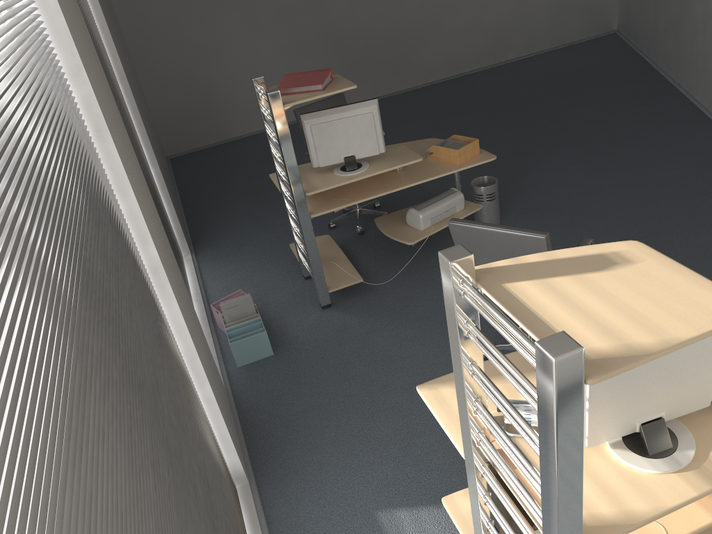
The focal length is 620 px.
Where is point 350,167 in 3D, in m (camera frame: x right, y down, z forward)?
(-0.04, -0.67, 4.14)

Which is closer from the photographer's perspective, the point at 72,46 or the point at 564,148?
the point at 72,46

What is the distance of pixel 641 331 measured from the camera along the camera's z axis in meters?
1.42

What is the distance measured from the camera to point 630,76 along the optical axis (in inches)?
297

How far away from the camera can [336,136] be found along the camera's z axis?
4068 millimetres

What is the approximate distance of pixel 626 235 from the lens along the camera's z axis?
452 centimetres

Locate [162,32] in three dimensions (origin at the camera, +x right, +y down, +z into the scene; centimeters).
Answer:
(-233, -282, 741)

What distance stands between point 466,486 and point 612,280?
1.65 metres

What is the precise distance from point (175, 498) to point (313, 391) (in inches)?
87.5

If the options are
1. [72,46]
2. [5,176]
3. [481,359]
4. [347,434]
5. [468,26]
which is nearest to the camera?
[5,176]

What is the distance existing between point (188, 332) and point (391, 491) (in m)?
1.24

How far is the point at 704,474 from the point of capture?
68.3 inches

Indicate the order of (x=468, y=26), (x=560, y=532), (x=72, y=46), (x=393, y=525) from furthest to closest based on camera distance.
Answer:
(x=468, y=26)
(x=393, y=525)
(x=72, y=46)
(x=560, y=532)

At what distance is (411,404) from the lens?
343cm

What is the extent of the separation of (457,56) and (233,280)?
550 cm

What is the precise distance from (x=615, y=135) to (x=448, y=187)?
71.7 inches

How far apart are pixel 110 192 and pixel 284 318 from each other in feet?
7.76

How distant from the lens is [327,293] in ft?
14.3

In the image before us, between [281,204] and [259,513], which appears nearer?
[259,513]

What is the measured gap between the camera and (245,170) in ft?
23.5

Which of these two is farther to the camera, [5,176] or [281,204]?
[281,204]

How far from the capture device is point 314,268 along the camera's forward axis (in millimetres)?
4224

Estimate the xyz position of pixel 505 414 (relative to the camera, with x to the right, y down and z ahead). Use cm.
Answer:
(41, 41, 170)
